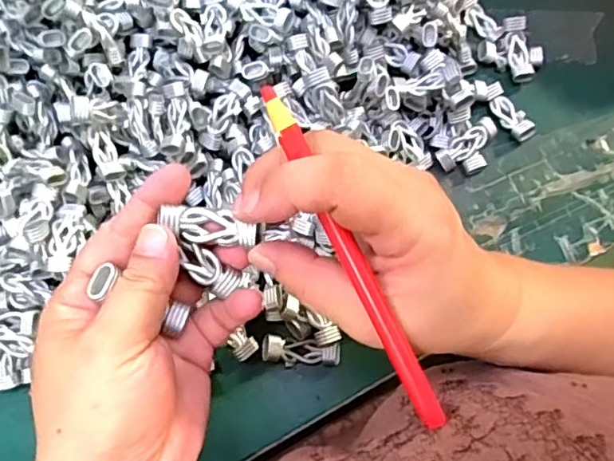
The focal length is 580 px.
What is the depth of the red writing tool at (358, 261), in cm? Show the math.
Edges: (264, 86), (437, 426)
Physical span across the view ~ 14.2 cm
Span in the image = sqrt((437 - 264)**2 + (426 - 86)**2) = 381 px
Depth = focal length * physical span / span in the image = 580 * 14.2 / 381 = 21.6 cm
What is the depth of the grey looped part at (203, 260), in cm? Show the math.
Edges: (158, 224), (256, 225)
Physical span across the view ~ 4.2 cm
Span in the image = sqrt((256 - 158)**2 + (225 - 224)**2) = 98 px
Depth = focal length * physical span / span in the image = 580 * 4.2 / 98 = 24.9 cm
